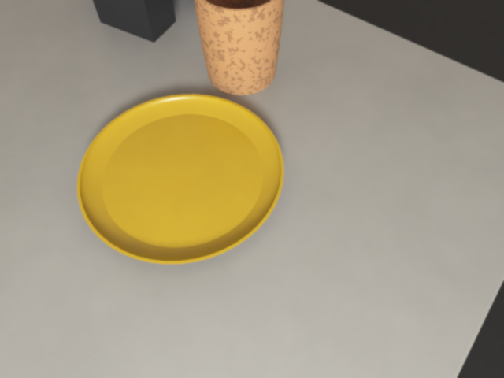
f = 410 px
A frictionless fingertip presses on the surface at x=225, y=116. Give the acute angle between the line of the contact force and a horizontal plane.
around 69°

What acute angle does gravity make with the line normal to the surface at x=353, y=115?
around 0°

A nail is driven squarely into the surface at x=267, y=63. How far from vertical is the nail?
around 86°

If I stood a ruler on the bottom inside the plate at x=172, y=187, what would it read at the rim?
around 0.8 cm

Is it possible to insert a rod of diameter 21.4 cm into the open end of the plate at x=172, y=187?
no

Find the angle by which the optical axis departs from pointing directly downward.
around 32°

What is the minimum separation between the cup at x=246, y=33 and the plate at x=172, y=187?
around 1.5 cm

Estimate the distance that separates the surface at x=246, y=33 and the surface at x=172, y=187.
around 11.9 cm

